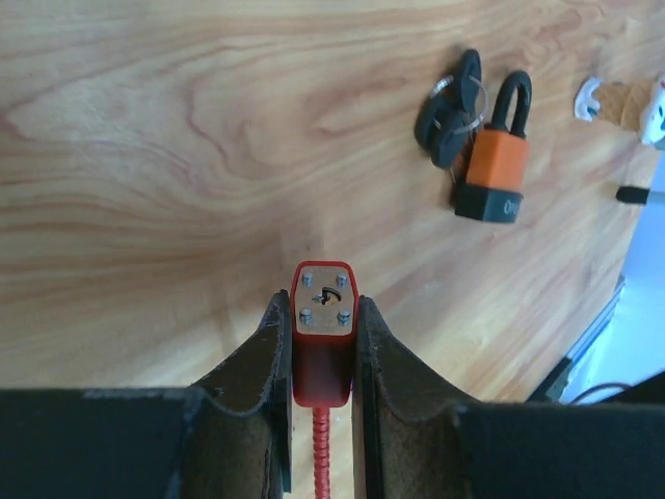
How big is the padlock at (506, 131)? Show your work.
Physical size ≈ 7.4 cm
Opposite edges: (481, 221), (524, 72)
Size in pixels = sqrt((524 - 481)^2 + (221 - 72)^2) = 155 px
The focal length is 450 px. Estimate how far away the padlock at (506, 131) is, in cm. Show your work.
Distance = focal length * physical size / size in pixels = 450 * 7.4 / 155 = 21.5 cm
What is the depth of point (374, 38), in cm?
15.0
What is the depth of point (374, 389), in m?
0.086
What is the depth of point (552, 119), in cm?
27.6
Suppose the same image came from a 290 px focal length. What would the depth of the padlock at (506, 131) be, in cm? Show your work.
Distance = focal length * physical size / size in pixels = 290 * 7.4 / 155 = 13.8 cm
